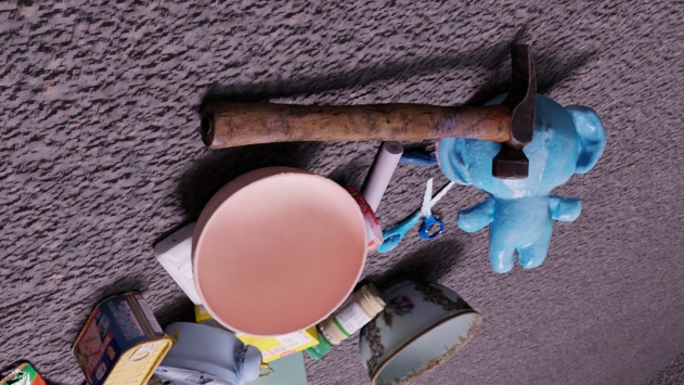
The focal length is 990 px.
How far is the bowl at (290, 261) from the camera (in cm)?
84.4
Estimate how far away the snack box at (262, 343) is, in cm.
102.9
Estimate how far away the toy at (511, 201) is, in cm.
98.7
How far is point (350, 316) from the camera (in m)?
1.165
